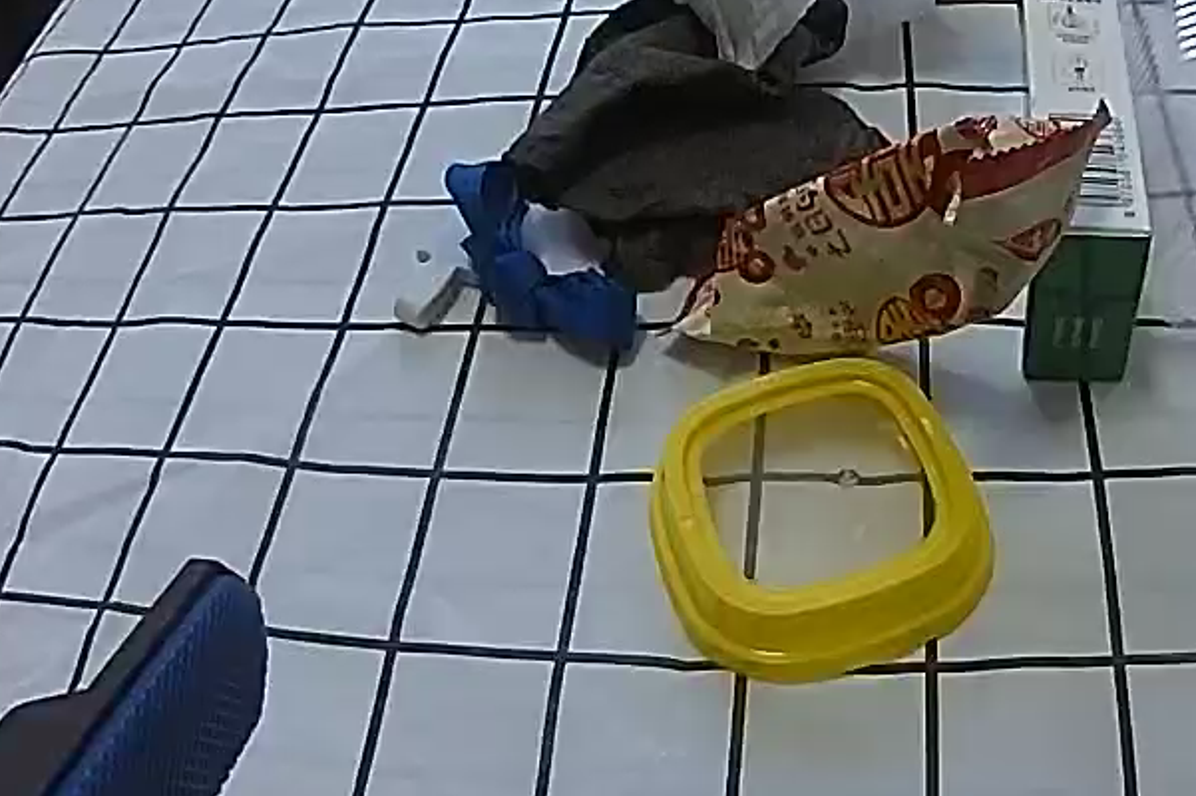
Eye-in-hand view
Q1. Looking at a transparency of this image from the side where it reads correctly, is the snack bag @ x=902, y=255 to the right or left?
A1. right

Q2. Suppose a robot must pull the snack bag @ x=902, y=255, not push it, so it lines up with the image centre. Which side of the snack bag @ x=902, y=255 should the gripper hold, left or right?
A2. left

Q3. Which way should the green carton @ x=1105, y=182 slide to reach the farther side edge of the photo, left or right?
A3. left

